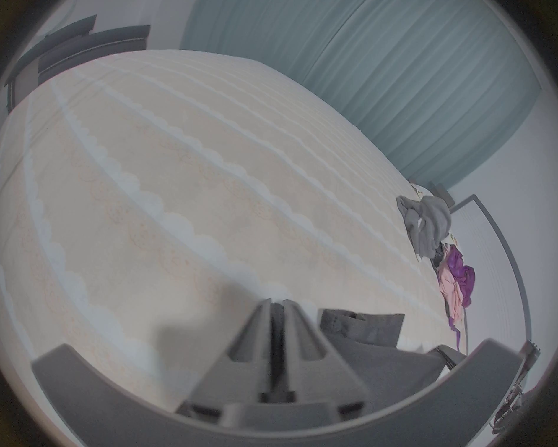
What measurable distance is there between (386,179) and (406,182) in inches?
26.65

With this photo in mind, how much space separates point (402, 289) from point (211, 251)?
0.273 m

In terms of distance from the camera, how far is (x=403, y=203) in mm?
384

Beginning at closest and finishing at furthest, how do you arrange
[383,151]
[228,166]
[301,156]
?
[228,166], [301,156], [383,151]

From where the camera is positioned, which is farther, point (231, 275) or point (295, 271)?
point (295, 271)

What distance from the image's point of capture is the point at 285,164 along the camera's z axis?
187 mm

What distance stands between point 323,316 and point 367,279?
0.280 ft

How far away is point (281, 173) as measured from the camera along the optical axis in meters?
0.174

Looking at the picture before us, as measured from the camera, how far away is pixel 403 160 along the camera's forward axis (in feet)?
3.684

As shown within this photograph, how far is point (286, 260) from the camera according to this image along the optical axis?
121 millimetres

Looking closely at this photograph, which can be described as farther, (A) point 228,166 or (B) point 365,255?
(B) point 365,255

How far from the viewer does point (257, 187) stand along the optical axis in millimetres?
145

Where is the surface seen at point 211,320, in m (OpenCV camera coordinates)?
(-0.040, 0.057, 0.076)

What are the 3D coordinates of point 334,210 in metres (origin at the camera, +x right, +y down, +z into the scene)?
(0.072, -0.017, 0.190)

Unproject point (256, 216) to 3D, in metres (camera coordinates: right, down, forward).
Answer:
(-0.019, -0.005, 0.128)

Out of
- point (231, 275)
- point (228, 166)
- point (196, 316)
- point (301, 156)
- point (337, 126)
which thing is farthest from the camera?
point (337, 126)

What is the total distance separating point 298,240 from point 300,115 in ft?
1.175

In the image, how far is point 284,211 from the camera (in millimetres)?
146

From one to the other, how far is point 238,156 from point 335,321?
0.176m

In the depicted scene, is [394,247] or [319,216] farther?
[394,247]

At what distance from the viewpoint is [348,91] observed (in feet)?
3.094

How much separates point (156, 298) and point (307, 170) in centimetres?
21.1

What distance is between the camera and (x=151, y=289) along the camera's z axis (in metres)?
0.068
